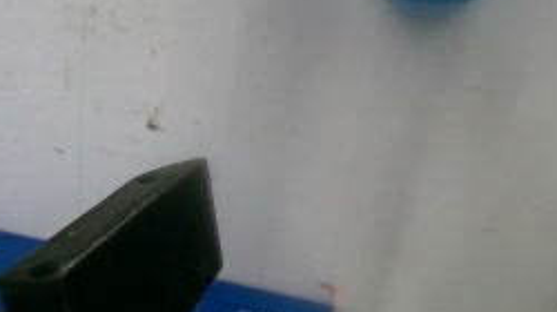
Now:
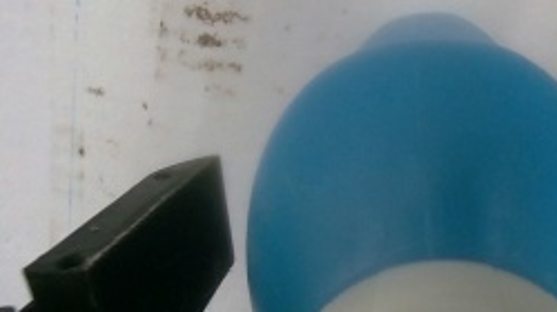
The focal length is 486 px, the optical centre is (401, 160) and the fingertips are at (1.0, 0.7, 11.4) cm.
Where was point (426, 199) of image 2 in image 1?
out of view
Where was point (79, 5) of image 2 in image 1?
out of view
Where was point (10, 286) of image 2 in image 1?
[26, 132]
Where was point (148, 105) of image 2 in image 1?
out of view
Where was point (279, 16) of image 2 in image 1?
out of view
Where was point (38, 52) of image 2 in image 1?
out of view
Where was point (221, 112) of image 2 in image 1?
out of view
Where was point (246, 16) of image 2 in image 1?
out of view
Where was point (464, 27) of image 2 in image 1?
out of view
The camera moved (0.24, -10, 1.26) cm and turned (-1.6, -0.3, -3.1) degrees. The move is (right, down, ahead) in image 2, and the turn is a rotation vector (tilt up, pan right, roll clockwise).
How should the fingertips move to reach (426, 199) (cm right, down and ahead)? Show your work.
Same point in image 1: out of view, so can't triangulate
Depth by eye ~ 7.5 cm
Right of the camera = (x - centre x) * depth / focal length = (426 - 401) * 7.5 / 486 = 0.4 cm
Down from the camera = (y - centre y) * depth / focal length = (199 - 160) * 7.5 / 486 = 0.6 cm
From the fingertips = (right, down, depth) - fingertips = (0.4, 0.6, 7.5) - (1.0, 0.7, 11.4) = (-0.6, -0.1, -3.9) cm
Between the fingers? maybe
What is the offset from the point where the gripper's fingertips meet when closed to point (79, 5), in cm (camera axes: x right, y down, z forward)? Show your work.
Same point in image 1: out of view, so can't triangulate
Depth by eye ~ 21.1 cm
Right of the camera ~ -14.2 cm
Down from the camera ~ -6.8 cm
From the fingertips = (right, down, depth) - fingertips = (-14.2, -6.8, 21.1) - (1.0, 0.7, 11.4) = (-15.2, -7.5, 9.7) cm
Between the fingers? no
